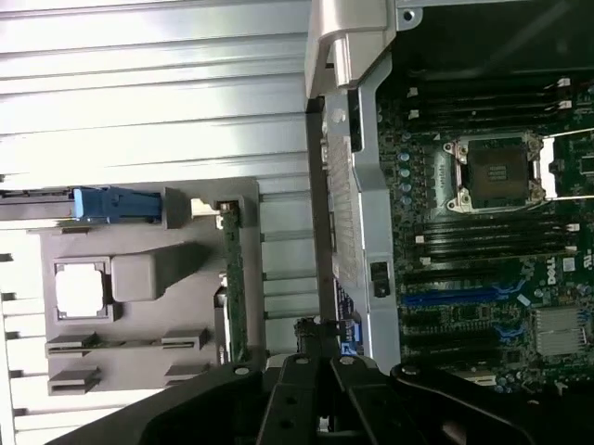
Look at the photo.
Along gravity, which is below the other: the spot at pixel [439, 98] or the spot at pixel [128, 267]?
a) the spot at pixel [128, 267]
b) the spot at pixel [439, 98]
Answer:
b) the spot at pixel [439, 98]
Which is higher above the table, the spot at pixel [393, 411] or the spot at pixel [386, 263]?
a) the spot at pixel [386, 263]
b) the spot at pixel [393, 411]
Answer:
b) the spot at pixel [393, 411]
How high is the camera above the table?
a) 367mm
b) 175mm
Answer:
a) 367mm
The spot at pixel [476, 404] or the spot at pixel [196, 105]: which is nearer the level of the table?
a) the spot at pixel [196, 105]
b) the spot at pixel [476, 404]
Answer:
a) the spot at pixel [196, 105]
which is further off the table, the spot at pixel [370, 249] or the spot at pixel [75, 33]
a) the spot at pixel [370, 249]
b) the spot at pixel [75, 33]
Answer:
a) the spot at pixel [370, 249]
